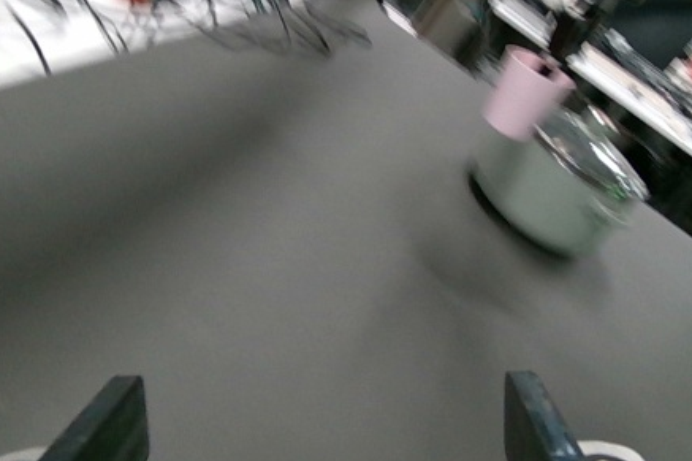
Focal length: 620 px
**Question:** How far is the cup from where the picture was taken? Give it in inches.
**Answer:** 25.6

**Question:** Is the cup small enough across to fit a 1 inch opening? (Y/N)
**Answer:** N

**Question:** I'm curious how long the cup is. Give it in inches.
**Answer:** 3.7

